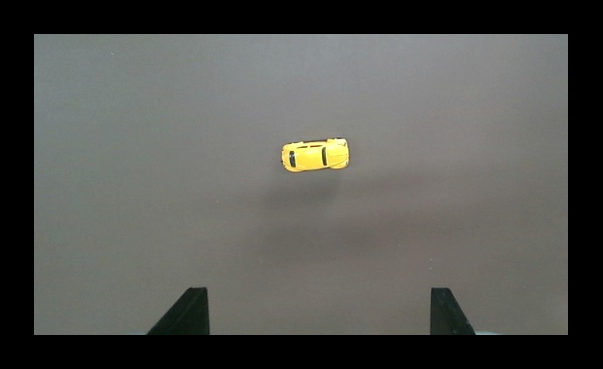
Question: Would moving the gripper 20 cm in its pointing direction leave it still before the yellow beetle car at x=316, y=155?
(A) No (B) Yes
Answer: B

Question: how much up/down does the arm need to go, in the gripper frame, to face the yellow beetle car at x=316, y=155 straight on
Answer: Up 1.8 cm.

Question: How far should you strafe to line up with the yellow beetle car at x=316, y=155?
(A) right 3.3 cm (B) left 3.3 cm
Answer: B

